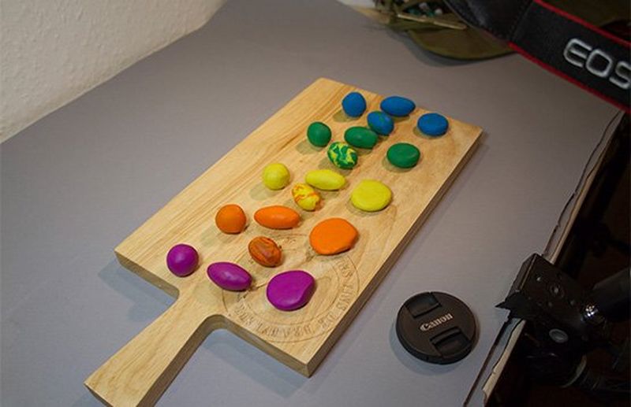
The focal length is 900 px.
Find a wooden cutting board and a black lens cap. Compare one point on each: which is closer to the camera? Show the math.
Wooden cutting board: pixel (252, 195), depth ≈ 79.8 cm
Black lens cap: pixel (436, 327), depth ≈ 69.8 cm
Compare the depths: 69.8 < 79.8
Closer: black lens cap
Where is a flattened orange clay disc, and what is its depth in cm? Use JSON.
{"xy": [333, 236], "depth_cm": 74.6}
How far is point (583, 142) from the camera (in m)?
0.87
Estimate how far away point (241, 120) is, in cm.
91.6
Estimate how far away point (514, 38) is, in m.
0.70
